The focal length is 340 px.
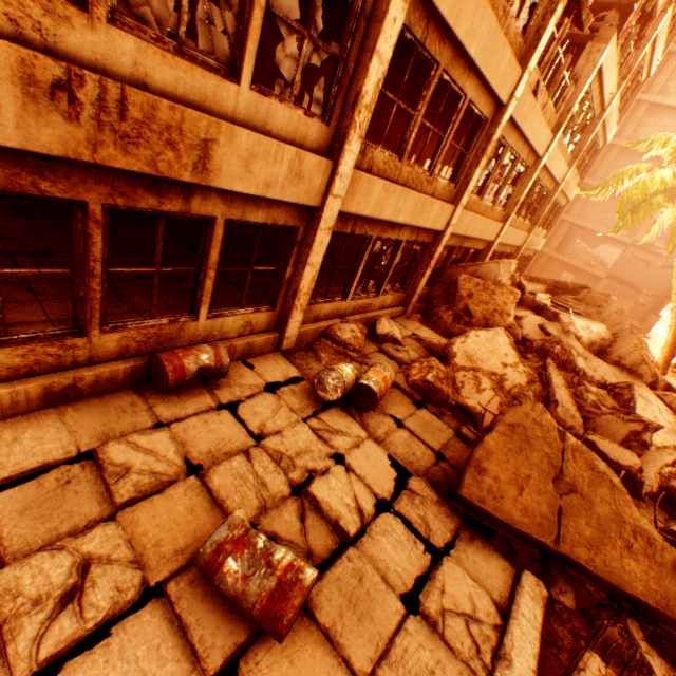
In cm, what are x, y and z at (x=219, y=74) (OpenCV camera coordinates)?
(-123, -274, 351)

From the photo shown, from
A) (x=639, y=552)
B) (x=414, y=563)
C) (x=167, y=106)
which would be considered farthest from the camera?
(x=639, y=552)

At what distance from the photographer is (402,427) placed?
20.1ft

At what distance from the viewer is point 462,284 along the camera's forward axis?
10.2m

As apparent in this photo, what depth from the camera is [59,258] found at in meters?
6.00

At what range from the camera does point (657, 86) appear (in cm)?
2539

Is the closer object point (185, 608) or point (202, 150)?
point (185, 608)

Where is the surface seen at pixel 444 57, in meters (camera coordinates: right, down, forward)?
(1.79, -4.72, 5.69)

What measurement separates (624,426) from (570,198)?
17376mm

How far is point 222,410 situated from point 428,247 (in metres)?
7.10

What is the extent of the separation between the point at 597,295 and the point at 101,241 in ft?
49.2

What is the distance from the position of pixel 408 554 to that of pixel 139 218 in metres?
9.75

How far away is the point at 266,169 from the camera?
4305mm

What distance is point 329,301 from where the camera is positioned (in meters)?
7.37

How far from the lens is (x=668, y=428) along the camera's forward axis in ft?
30.8

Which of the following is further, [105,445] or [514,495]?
[514,495]

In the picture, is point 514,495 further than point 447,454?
No

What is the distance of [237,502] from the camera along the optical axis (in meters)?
3.67

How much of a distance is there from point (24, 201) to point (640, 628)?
8314mm

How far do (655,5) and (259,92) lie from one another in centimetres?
1720

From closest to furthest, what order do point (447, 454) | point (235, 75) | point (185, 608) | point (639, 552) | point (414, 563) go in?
1. point (185, 608)
2. point (235, 75)
3. point (414, 563)
4. point (639, 552)
5. point (447, 454)

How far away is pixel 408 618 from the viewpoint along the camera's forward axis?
11.0 ft

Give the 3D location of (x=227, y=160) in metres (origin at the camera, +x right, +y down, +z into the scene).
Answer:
(-1.27, -2.04, 3.88)
